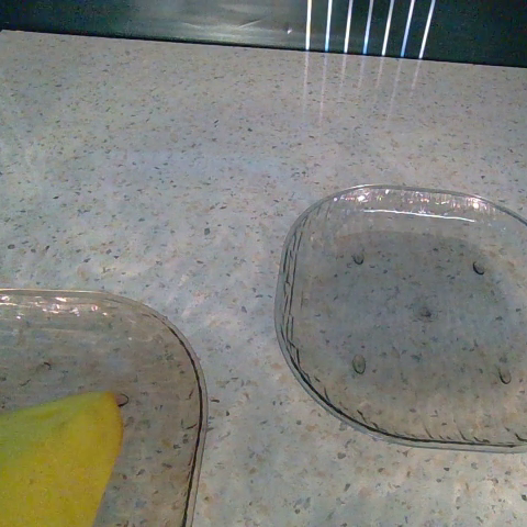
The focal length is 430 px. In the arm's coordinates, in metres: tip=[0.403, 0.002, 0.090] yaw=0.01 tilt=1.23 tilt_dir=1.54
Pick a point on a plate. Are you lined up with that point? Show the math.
Plate: pixel (435, 313)
Where the gripper would land if lowered vertically: (308, 511)
Offset right in the picture ≈ 0.059 m
Offset up in the picture ≈ 0.089 m
Picture right, in the arm's axes = (cos(yaw), sin(yaw)) = (cos(0.01), sin(0.01)) = (1.000, 0.010)
Picture up, in the arm's axes = (-sin(yaw), cos(yaw)) = (-0.010, 1.000)
Move = offset right × picture right + offset up × picture up = 0.059 × (1.000, 0.010) + 0.089 × (-0.010, 1.000) = (0.058, 0.090) m
Goal = tip + move = (0.403, 0.002) + (0.058, 0.090) = (0.461, 0.092) m
Distance to move = √(0.058² + 0.090²) = 0.107 m
Lined up (within 0.02 m)? 0.107 ≥ 0.02, so no
